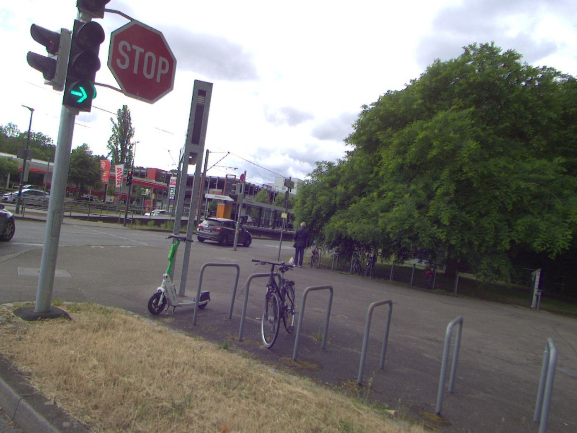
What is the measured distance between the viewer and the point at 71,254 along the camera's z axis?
1036 cm

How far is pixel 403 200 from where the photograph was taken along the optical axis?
1658 cm

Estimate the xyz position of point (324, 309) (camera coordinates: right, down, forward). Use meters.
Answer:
(0.77, 1.94, 8.98)

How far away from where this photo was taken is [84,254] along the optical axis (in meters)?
10.7

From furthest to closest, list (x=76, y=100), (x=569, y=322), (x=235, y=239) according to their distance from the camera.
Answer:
(x=235, y=239) → (x=569, y=322) → (x=76, y=100)

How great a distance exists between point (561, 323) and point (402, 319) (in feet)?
21.2

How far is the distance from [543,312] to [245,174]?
520 inches

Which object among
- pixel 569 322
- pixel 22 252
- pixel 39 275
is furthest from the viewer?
pixel 569 322

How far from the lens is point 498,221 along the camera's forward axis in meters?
16.1

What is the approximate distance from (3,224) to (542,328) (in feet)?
48.3

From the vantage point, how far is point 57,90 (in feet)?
14.7

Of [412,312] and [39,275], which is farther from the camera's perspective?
[412,312]

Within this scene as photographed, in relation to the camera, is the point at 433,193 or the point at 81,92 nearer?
the point at 81,92

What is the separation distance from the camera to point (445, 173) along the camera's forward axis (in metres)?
15.9

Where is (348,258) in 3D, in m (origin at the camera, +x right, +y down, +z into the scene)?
(2.68, 1.84, 18.77)

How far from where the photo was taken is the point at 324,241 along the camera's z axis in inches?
747

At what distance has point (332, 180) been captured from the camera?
800 inches

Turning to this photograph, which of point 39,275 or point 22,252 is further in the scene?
point 22,252

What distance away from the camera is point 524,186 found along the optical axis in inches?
645

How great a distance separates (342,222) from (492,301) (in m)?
6.24

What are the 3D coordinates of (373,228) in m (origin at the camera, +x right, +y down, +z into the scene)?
(3.13, 0.43, 15.55)

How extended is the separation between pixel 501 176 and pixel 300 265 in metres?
8.38

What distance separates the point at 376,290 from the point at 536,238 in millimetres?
6823
